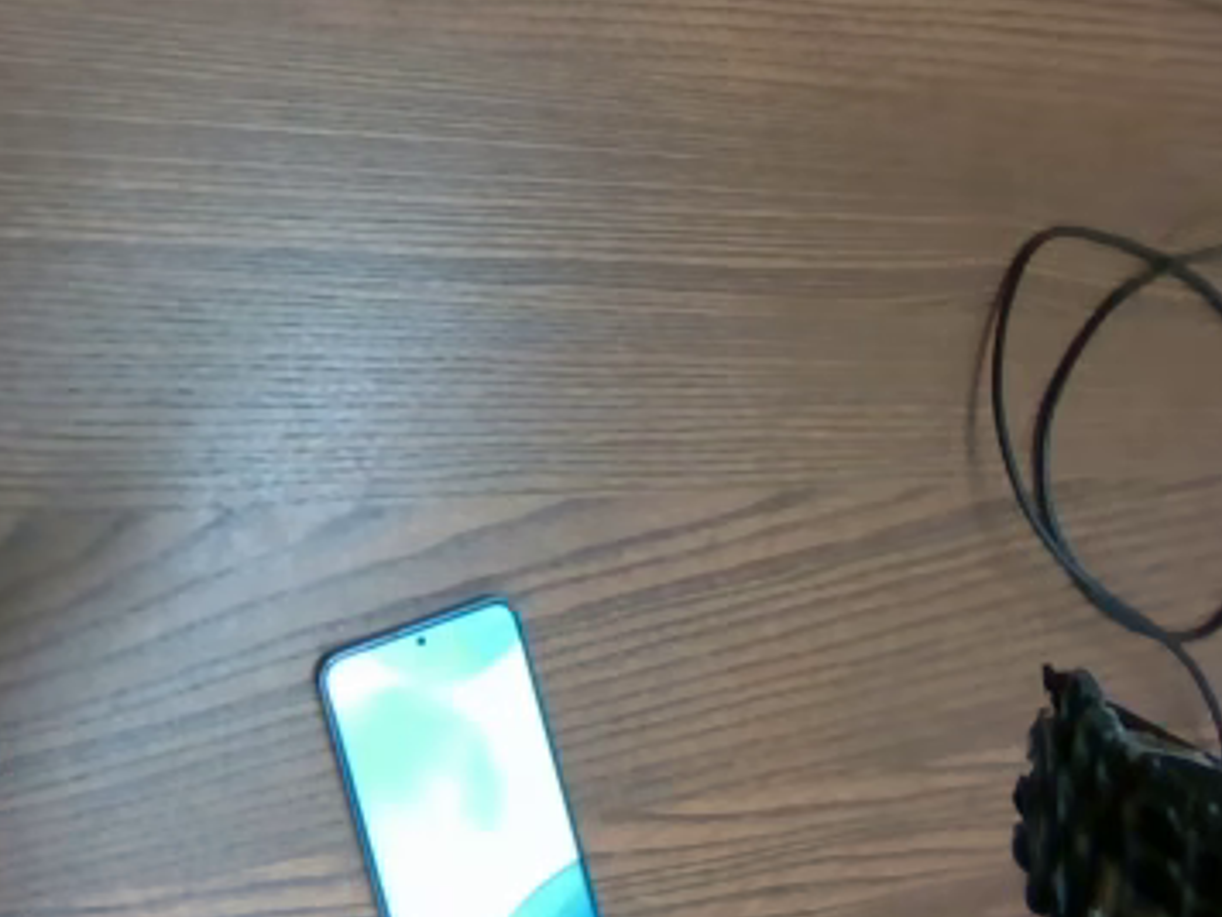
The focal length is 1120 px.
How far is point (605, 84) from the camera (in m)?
0.457
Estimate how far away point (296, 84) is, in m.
0.406
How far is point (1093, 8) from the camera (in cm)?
57.8
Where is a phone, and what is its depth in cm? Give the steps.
Position in the image: (465, 829)
Endpoints: (358, 834), (557, 780)
Apparent size = √((557 − 358)² + (834 − 780)²) = 206 px
True size ≈ 7.3 cm
Distance from the camera = focal length × true size / apparent size = 1120 × 7.3 / 206 = 39.7 cm
